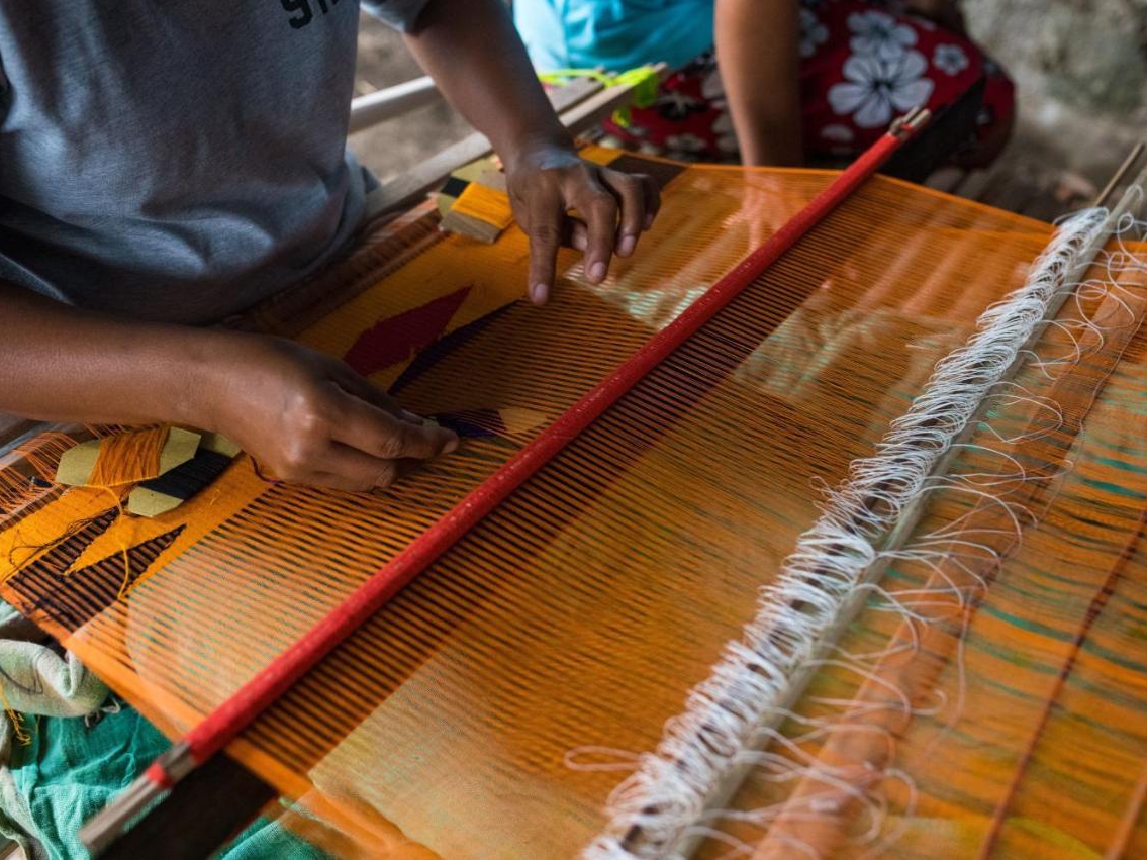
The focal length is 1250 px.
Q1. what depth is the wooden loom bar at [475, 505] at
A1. 796 millimeters

